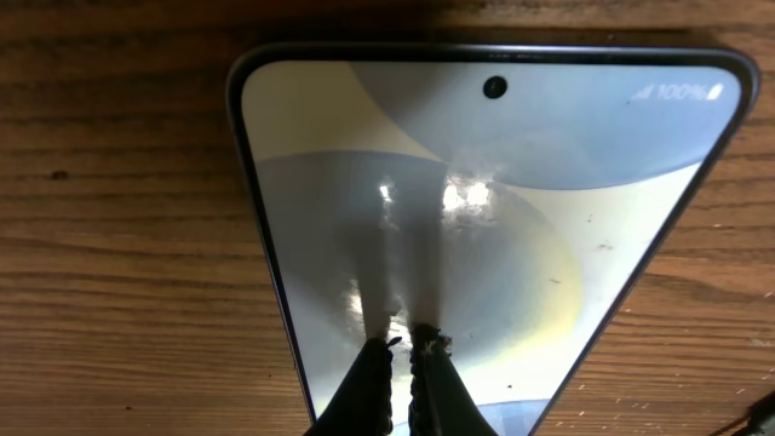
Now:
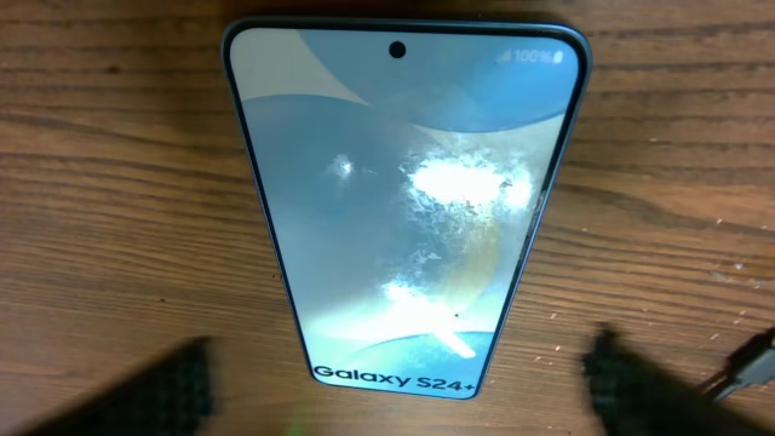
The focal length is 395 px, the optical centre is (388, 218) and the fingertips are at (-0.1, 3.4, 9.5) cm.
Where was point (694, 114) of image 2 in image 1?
[765, 200]
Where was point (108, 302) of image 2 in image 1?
[56, 416]
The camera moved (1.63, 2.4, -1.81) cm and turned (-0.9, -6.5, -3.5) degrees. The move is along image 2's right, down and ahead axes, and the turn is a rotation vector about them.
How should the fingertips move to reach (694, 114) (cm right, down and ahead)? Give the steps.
Match in image 1: (765, 200)
Lens distortion: small
With the camera's turn undone = (765, 200) rotated by (0.9, 6.5, 3.5) degrees = (862, 219)
Shift in x = 862 − 694 = 168 px
Pixels from centre = 862 − 388 = 474 px
Depth = (focal length × move right − pixels from centre × move ahead) / shift = (395 × 1.63 − 474 × (-1.81)) / 168 = (643.85 − (-857.94)) / 168 = 1501.79 / 168 = 8.9 cm
Right of the camera = (x − centre x) × depth / focal length = (694 − 388) × 8.9 / 395 = 6.9 cm
Down from the camera = (y − centre y) × depth / focal length = (114 − 218) × 8.9 / 395 = -2.3 cm
From the fingertips = (right, down, depth) − fingertips = (6.9, -2.3, 8.9) − (-0.1, 3.4, 9.5) = (7.0, -5.7, -0.6) cm
If I closed now, would that point be between the fingertips? no
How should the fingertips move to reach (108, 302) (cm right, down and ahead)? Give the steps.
Match in image 1: (56, 416)
Lens distortion: small
With the camera's turn undone = (56, 416) rotated by (0.9, 6.5, 3.5) degrees = (118, 375)
Shift in y = 375 − 302 = 73 px
Pixels from centre = 375 − 218 = 157 px
Depth = (focal length × move down − pixels from centre × move ahead) / shift = (395 × 2.4 − 157 × (-1.81)) / 73 = (948 − (-284.17)) / 73 = 1232.17 / 73 = 16.9 cm
Right of the camera ≈ -12.2 cm
Down from the camera ≈ 3.6 cm
From the fingertips = (right, down, depth) − fingertips = (-12.2, 3.6, 16.9) − (-0.1, 3.4, 9.5) = (-12.1, 0.2, 7.4) cm
If I closed now, would that point be between the fingertips? no
